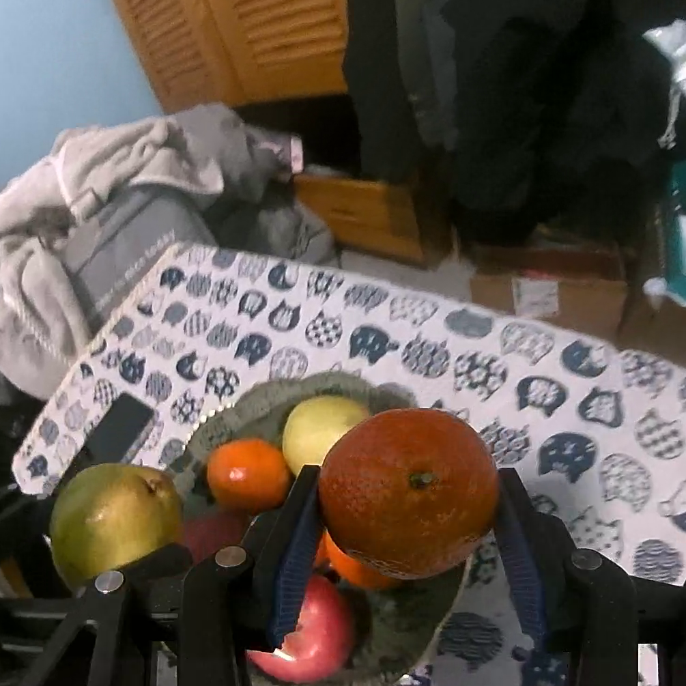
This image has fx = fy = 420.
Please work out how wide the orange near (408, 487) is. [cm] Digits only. 4.4
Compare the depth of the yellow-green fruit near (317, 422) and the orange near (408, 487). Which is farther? yellow-green fruit
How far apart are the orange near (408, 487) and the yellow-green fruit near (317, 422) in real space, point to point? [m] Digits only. 0.184
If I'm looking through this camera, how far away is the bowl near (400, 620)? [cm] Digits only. 23.5
